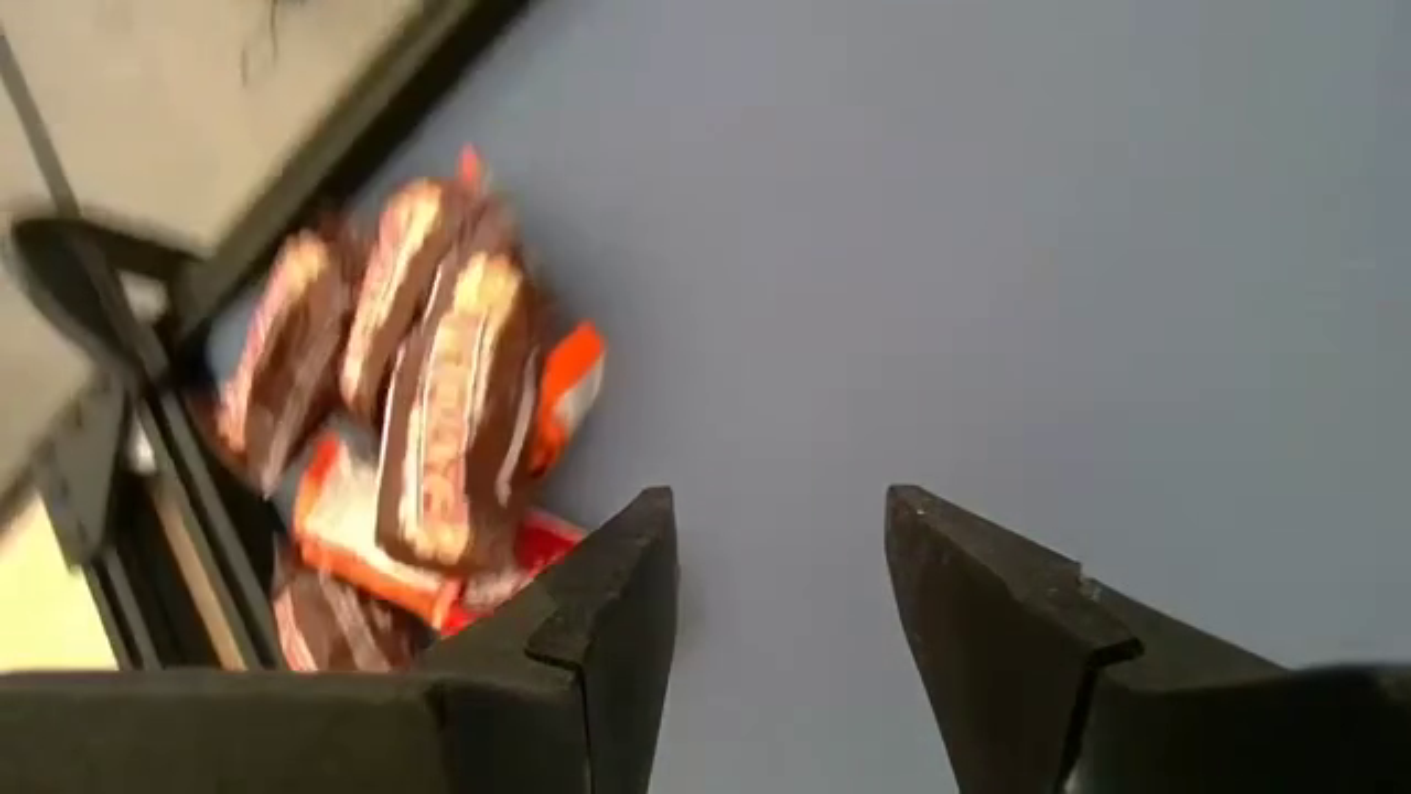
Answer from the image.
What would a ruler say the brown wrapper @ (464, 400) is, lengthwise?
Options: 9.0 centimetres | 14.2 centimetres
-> 9.0 centimetres
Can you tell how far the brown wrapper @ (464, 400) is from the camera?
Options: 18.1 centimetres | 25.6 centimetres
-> 18.1 centimetres
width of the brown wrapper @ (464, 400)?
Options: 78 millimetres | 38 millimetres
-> 38 millimetres
